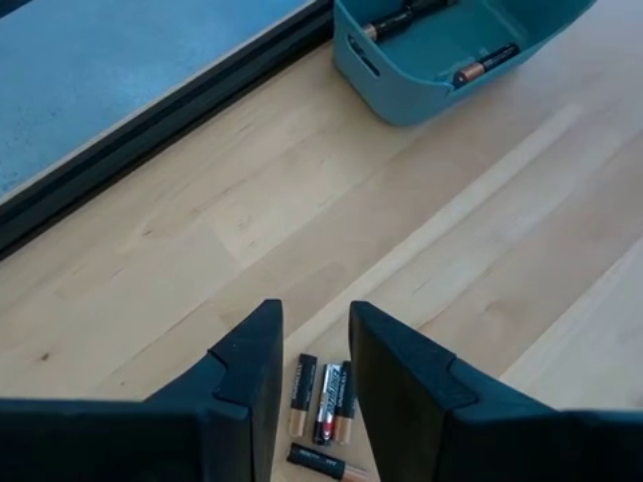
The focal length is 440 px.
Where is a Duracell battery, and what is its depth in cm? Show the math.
Location: (306, 370)
Edge pixels: (293, 435), (309, 355)
Span in the image = √((309 − 293)² + (435 − 355)²) = 82 px
Real span ≈ 4.3 cm
Distance from the camera = focal length × real span / span in the image = 440 × 4.3 / 82 = 23.1 cm
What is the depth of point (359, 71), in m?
0.274
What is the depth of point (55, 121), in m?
1.237
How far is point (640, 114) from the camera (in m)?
0.300
